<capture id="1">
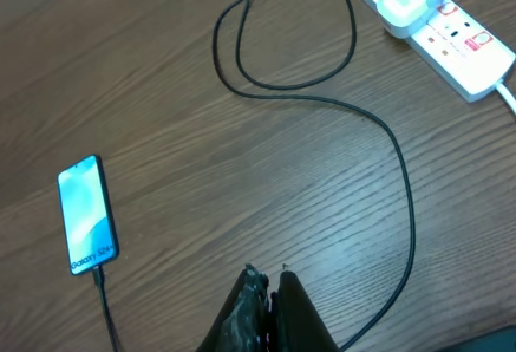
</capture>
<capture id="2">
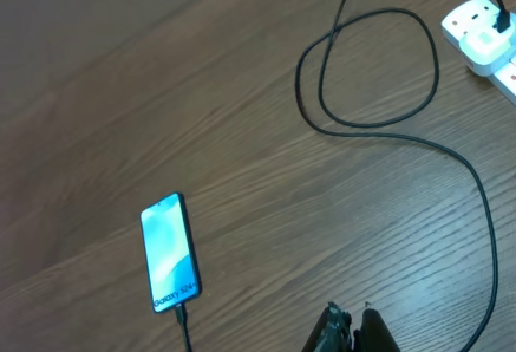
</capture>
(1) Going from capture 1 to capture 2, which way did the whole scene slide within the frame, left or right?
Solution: right
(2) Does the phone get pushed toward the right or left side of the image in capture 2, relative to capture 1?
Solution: right
